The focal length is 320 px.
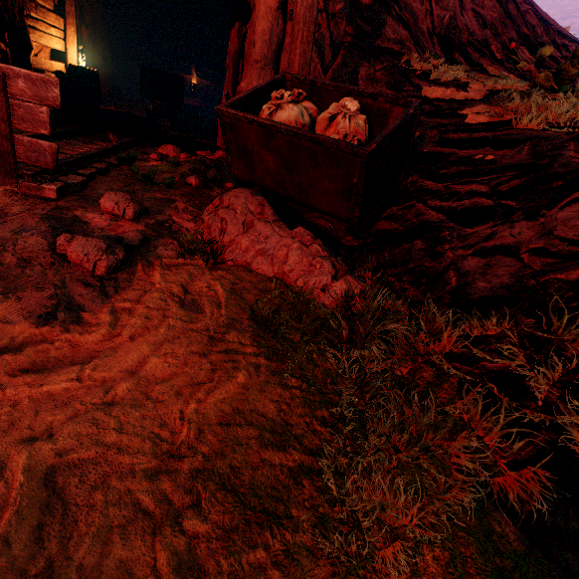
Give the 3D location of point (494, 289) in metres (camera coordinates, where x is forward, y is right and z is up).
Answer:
(2.08, 1.37, 0.00)

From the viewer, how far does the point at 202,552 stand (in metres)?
1.19

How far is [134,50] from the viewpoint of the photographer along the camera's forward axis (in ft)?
48.7

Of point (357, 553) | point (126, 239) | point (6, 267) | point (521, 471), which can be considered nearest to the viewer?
point (357, 553)

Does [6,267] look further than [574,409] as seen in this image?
Yes

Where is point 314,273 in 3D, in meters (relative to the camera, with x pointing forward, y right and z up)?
(2.56, 0.21, 0.14)

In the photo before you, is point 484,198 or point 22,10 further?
point 22,10

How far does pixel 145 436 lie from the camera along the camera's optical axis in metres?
1.48

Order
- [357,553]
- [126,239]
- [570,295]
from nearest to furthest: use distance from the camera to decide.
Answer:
[357,553] < [570,295] < [126,239]

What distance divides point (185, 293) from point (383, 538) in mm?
1799

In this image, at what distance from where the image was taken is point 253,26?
521 cm

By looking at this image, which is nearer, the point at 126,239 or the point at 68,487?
the point at 68,487

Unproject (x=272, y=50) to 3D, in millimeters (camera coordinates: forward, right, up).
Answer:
(4266, -235, 3260)

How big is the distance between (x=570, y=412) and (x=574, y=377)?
0.59ft

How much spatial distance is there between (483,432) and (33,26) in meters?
11.6

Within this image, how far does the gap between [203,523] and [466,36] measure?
7.57 meters

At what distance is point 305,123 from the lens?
274 cm

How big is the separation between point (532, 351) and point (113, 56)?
16.5m

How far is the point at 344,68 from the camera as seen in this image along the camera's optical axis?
476cm

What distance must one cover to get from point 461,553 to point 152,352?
68.5 inches

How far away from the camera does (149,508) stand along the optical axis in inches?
49.9

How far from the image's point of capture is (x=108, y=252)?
89.5 inches

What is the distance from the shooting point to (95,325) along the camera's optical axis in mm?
1982
